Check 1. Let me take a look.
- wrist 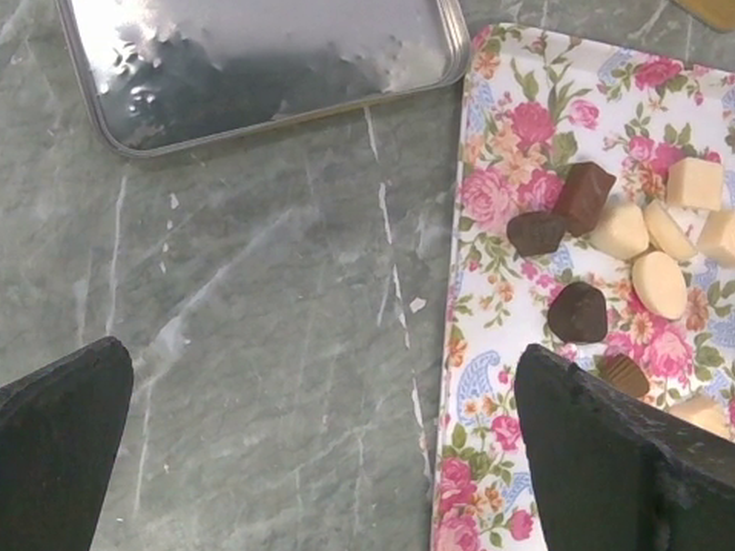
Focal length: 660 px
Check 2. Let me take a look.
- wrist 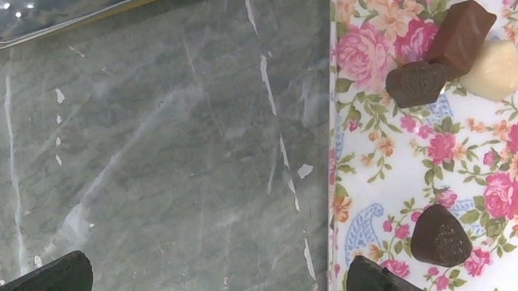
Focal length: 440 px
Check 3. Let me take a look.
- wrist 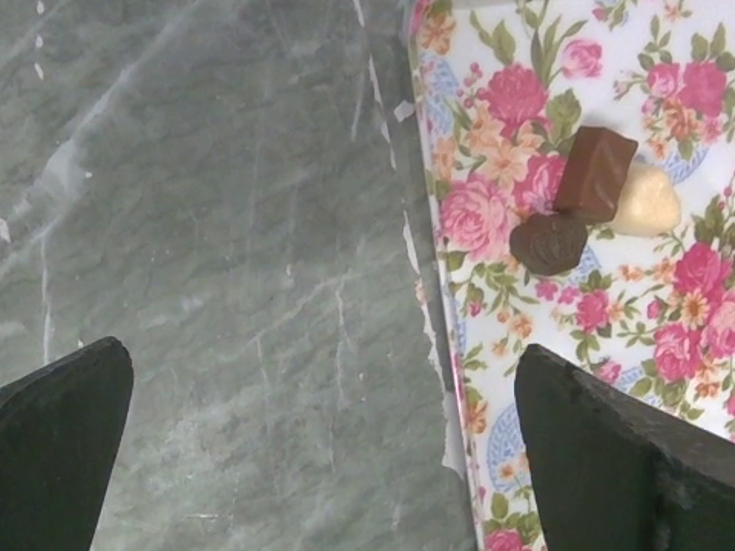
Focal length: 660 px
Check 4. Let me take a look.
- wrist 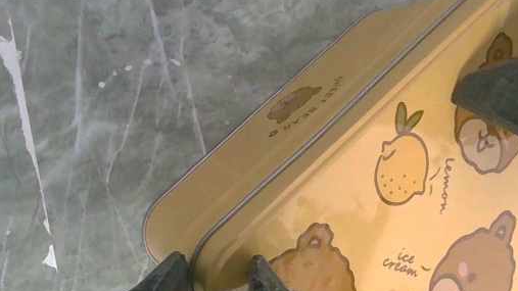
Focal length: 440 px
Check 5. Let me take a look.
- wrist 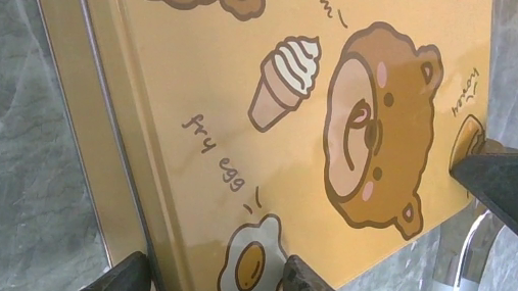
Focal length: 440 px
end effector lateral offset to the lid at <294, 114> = 25 millimetres to the right
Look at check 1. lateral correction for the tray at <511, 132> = right
